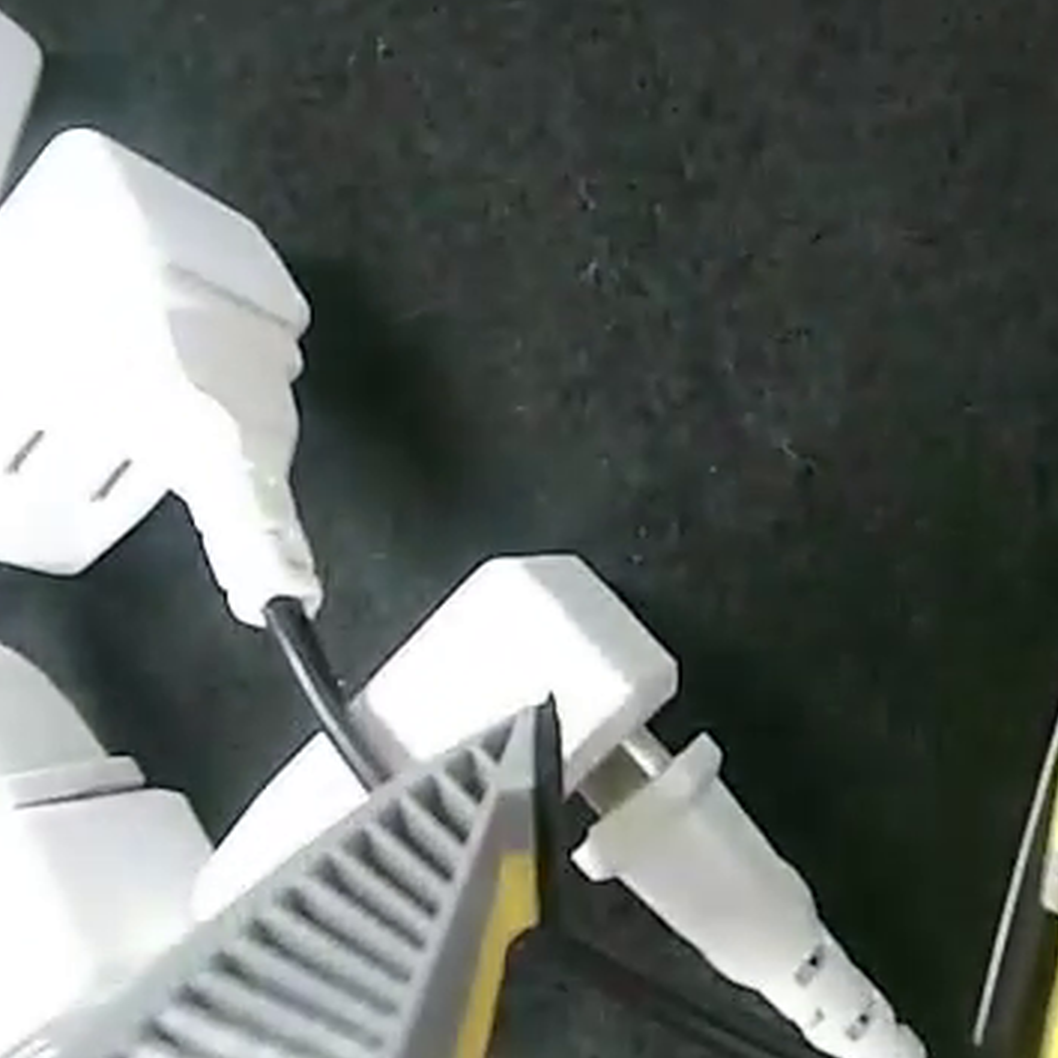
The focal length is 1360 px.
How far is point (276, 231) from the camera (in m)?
0.173
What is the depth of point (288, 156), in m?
0.174
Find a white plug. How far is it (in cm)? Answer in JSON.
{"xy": [100, 363], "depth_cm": 14.6}
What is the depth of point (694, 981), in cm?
14.7
